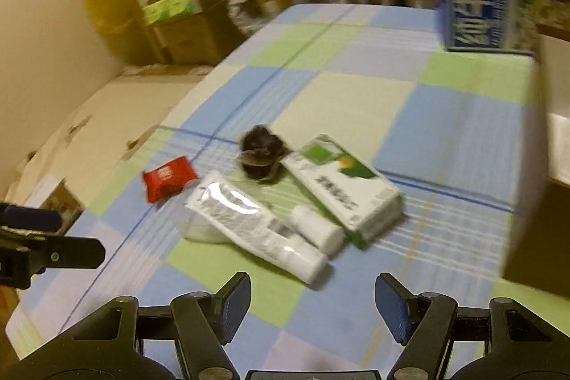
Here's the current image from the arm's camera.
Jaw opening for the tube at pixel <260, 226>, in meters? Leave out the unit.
0.039
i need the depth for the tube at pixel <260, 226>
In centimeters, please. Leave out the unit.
27.3
